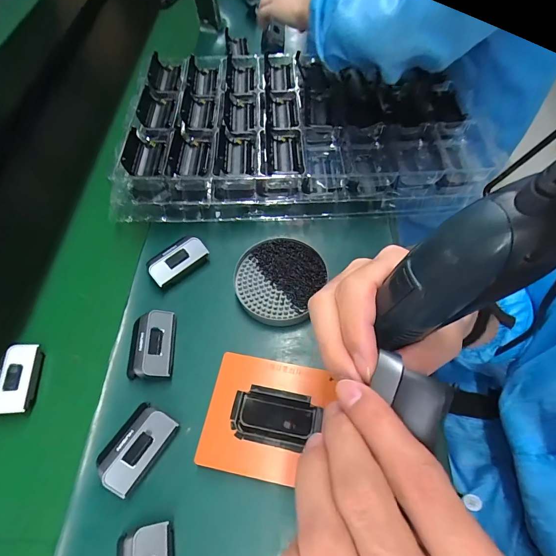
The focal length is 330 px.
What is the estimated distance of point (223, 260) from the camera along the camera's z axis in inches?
17.94

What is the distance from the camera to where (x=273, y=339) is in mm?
389

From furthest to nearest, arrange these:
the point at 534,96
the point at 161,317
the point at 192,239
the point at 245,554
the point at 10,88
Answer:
the point at 10,88
the point at 534,96
the point at 192,239
the point at 161,317
the point at 245,554

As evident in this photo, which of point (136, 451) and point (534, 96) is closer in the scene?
point (136, 451)

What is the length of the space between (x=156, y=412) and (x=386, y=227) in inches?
14.68

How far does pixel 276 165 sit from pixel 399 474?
15.26 inches

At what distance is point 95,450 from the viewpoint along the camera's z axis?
328 mm

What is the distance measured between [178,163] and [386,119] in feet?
1.096

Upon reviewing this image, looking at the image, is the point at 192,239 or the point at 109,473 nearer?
the point at 109,473

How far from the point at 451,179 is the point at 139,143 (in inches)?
16.19

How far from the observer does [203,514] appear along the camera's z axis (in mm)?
308

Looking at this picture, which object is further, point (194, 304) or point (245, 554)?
point (194, 304)

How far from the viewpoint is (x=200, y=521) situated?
30.7cm

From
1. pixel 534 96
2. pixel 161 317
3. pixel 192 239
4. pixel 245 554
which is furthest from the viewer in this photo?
pixel 534 96

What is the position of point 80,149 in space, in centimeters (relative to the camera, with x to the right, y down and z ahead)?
(-78.0, -50.6, 131.7)

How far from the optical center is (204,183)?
43.2 centimetres

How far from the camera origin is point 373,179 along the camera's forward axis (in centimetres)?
43.6

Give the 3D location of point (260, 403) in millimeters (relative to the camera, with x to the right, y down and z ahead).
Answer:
(-18, 131, 343)

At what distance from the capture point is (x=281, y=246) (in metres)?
0.427

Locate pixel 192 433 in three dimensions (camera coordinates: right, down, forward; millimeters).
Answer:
(-88, 159, 339)

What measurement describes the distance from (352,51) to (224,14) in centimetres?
53.5

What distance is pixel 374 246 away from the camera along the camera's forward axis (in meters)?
0.479

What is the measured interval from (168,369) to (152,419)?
52 millimetres
